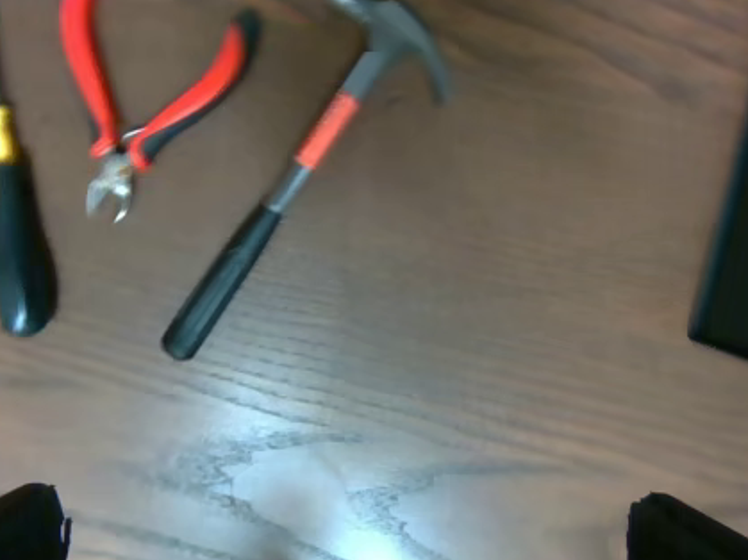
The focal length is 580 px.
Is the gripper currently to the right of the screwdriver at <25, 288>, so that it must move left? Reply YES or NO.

YES

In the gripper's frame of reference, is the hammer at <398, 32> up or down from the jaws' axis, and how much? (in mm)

up 72 millimeters

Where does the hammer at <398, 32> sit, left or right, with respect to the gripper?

right

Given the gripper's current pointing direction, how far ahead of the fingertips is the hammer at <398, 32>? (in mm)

204 millimeters

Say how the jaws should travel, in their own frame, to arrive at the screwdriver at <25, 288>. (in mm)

left 141 millimeters, then down 28 millimeters, then forward 161 millimeters

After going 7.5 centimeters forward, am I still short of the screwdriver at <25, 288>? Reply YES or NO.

YES

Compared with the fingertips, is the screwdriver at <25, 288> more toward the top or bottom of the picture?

top

